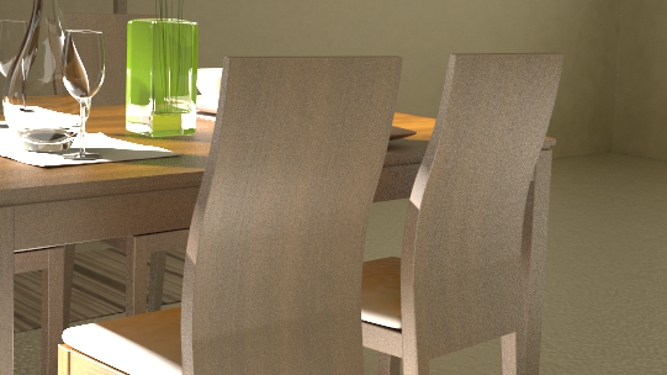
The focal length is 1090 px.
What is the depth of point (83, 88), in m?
1.97
